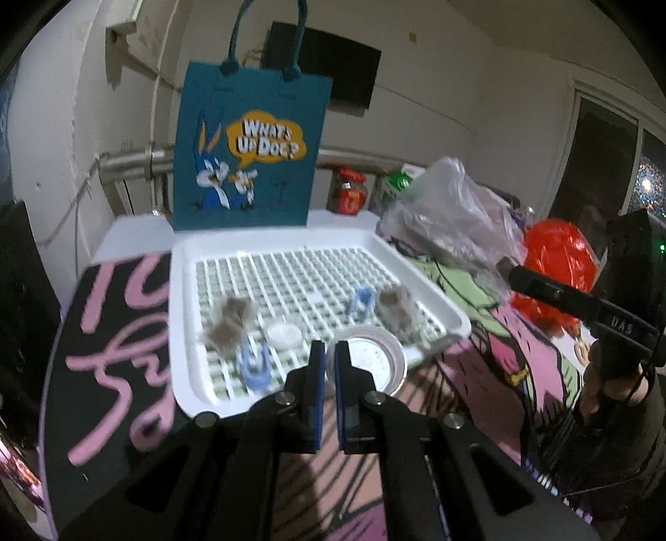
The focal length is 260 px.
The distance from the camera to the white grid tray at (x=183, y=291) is 231 mm.
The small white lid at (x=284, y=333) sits 239 mm from the camera.
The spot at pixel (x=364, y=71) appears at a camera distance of 1234 mm.
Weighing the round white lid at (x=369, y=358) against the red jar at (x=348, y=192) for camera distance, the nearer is the round white lid.
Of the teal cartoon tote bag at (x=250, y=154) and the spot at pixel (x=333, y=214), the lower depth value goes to the teal cartoon tote bag at (x=250, y=154).
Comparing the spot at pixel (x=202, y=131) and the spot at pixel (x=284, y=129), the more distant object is the spot at pixel (x=284, y=129).
